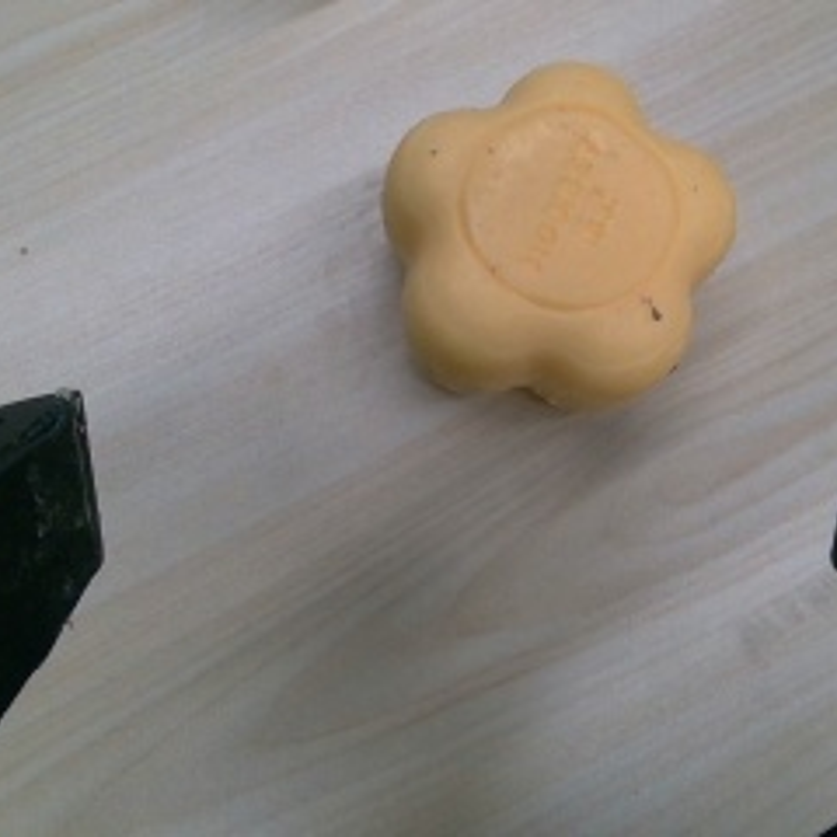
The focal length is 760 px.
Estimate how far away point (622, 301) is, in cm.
12.8
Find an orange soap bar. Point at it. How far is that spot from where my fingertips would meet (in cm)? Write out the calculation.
Where the fingertips would meet: at (482, 432), depth ≈ 11.2 cm
Orange soap bar: at (556, 210), depth ≈ 13.0 cm
Ahead = object depth − fingertip depth = 13.0 − 11.2 = 1.8 cm
Right of the fingertips ≈ 1.4 cm
Down from the fingertips ≈ -3.8 cm
Total distance = √(ahead² + right² + down²) = √(1.8² + 1.4² + (-3.8)²) = 4.4 cm
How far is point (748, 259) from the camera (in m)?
0.170
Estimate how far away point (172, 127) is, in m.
0.170
